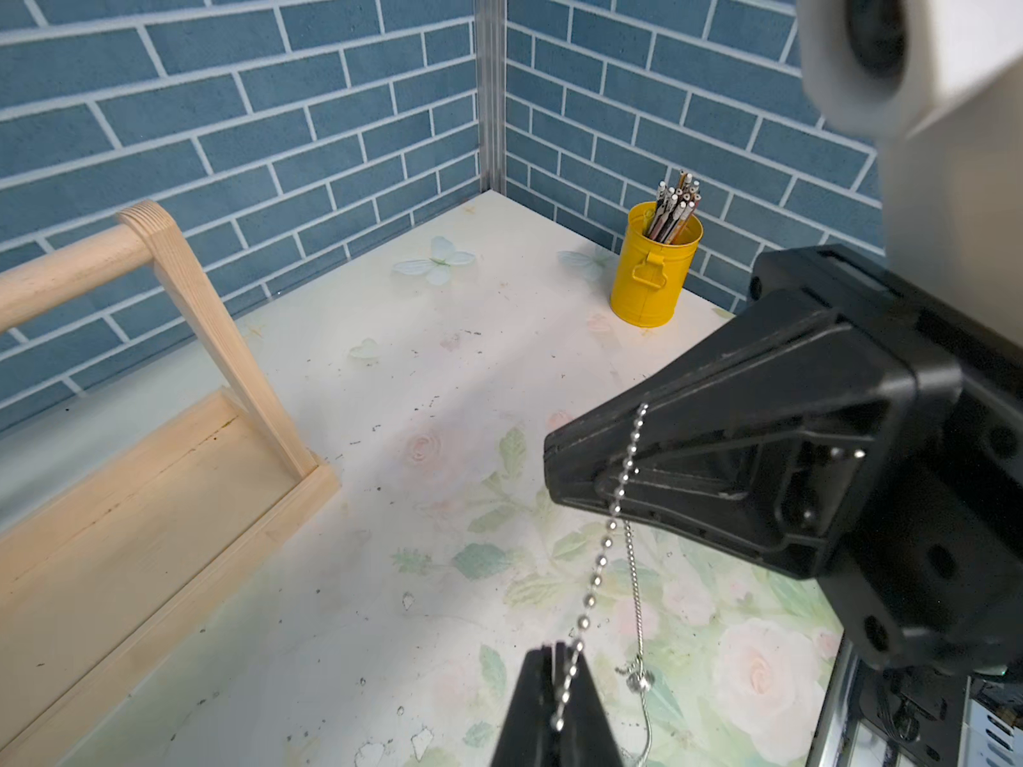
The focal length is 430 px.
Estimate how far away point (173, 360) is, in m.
0.47
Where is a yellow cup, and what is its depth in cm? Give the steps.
Position in the image: (653, 270)
Opposite edges: (621, 255), (685, 277)
Size in pixels = √((685 − 621)² + (277 − 255)²) = 68 px
True size ≈ 8.3 cm
Distance = focal length × true size ÷ size in pixels = 430 × 8.3 ÷ 68 = 52.5 cm
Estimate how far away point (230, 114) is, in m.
0.45
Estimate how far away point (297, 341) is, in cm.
50.6
